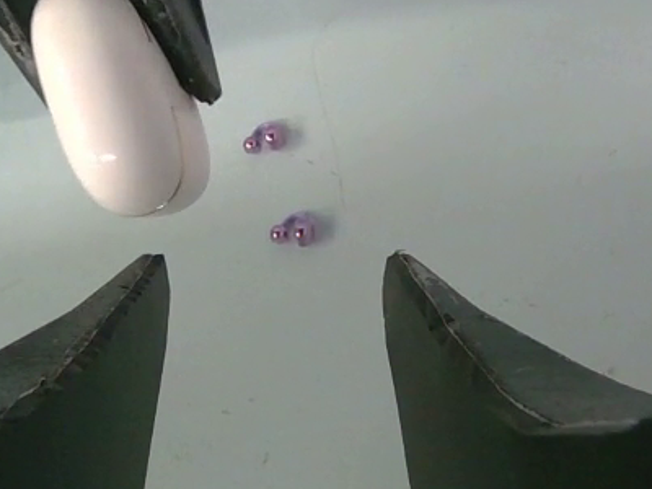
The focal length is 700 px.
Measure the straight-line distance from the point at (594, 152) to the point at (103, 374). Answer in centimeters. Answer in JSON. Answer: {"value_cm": 44.8}
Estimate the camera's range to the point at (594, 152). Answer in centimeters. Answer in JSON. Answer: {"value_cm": 48.1}
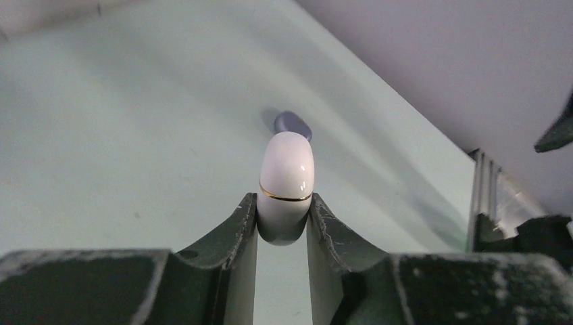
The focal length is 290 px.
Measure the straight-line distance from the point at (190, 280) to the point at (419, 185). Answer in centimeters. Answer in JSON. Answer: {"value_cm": 58.3}
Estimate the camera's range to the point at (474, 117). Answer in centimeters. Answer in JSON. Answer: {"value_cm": 70.1}
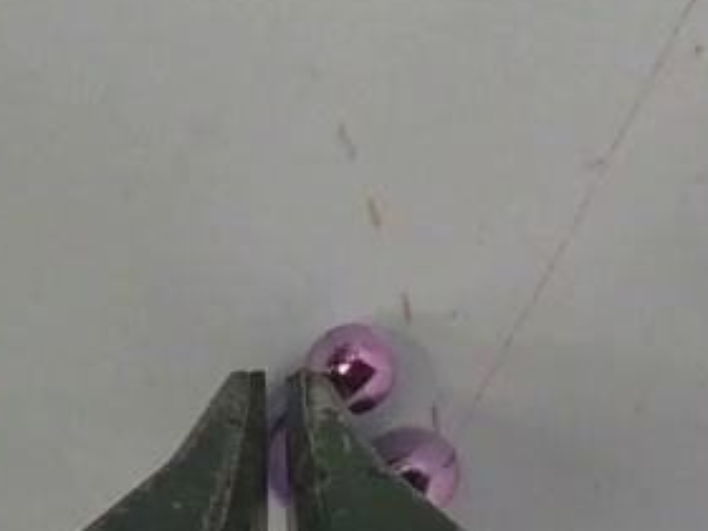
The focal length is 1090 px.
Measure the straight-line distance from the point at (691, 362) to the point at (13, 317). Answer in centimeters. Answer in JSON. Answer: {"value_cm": 11.1}
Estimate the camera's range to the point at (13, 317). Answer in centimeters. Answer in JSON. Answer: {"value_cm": 13.8}
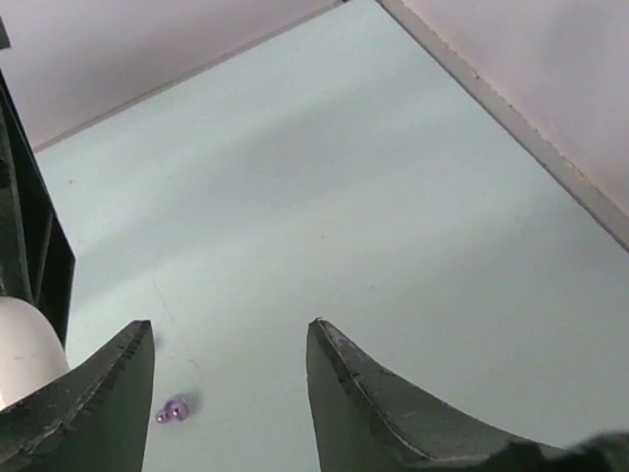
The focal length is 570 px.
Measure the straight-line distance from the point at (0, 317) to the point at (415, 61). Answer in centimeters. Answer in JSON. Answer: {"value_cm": 64.6}
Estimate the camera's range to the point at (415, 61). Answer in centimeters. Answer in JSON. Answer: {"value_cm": 70.9}
